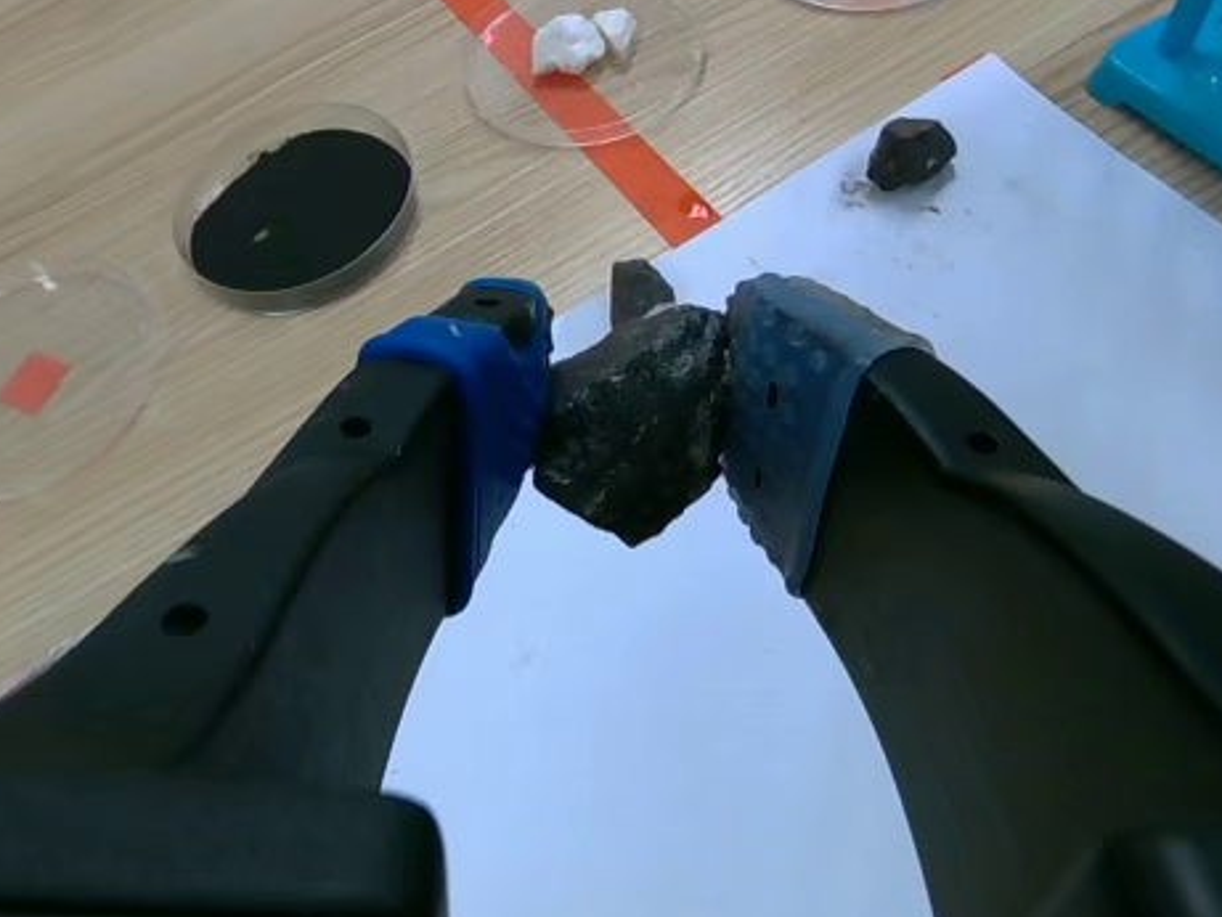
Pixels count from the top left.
Query: Seen from the wrist camera, is moving the dark lumpy mineral at x=913, y=149 toward the rough grey mineral at x=634, y=428 a move to the right or to the left?
Result: Left.
Query: Toward the rough grey mineral at x=634, y=428: does the dark lumpy mineral at x=913, y=149 go closer to the camera or farther from the camera?
Result: Closer.
Query: Against the dark lumpy mineral at x=913, y=149, is the rough grey mineral at x=634, y=428 down or up in the picture?
Result: Down.
Query: Is the width of the rough grey mineral at x=634, y=428 too great for fingers that open to 4 centimeters? Yes or no?
Result: No.
